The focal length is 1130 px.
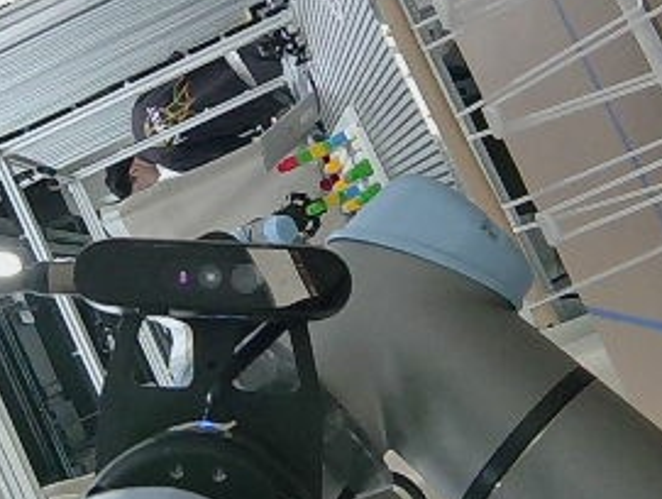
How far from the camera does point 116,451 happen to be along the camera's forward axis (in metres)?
0.356

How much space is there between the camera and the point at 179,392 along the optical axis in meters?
0.353

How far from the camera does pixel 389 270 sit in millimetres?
468

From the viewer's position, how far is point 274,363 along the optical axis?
366mm

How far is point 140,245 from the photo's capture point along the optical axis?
1.148 ft

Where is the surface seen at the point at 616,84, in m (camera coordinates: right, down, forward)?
(0.225, -0.131, 0.916)

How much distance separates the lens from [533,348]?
469 millimetres

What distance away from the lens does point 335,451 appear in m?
0.440

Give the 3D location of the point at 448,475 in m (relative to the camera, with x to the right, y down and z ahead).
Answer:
(0.046, 0.090, 0.463)

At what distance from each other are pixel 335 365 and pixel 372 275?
0.040m

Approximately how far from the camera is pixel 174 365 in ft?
1.234

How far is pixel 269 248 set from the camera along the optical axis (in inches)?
13.90

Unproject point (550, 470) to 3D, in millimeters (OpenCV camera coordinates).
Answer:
(83, 84, 446)
